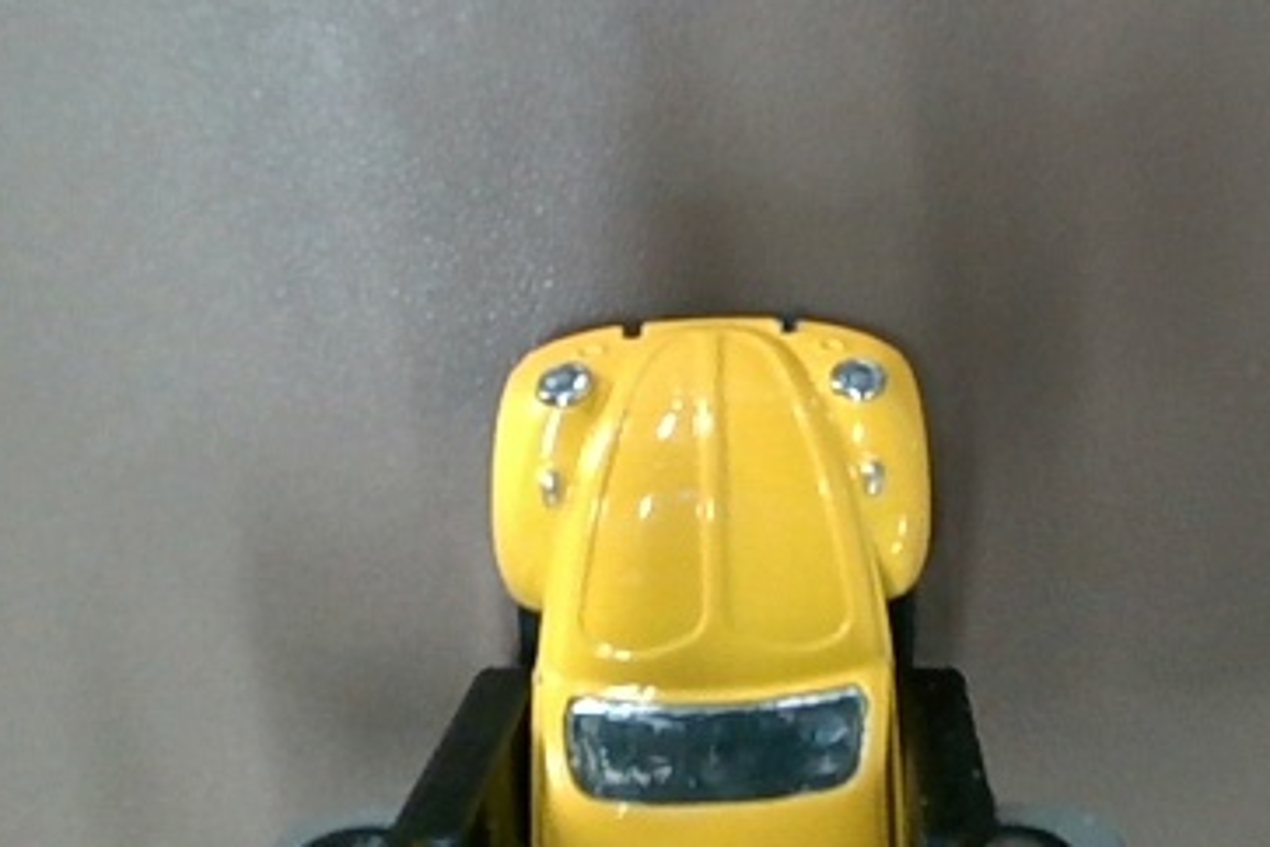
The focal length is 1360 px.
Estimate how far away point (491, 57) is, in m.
0.152
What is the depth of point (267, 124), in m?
0.151
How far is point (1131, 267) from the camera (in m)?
0.159
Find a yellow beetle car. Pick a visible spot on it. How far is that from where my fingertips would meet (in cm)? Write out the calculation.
Where the fingertips would meet: at (716, 741), depth ≈ 16.4 cm
Yellow beetle car: at (708, 477), depth ≈ 13.2 cm
Ahead = object depth − fingertip depth = 13.2 − 16.4 = -3.2 cm
Right of the fingertips ≈ 0.1 cm
Down from the fingertips ≈ -3.8 cm
Total distance = √(ahead² + right² + down²) = √((-3.2)² + 0.1² + (-3.8)²) = 5.0 cm
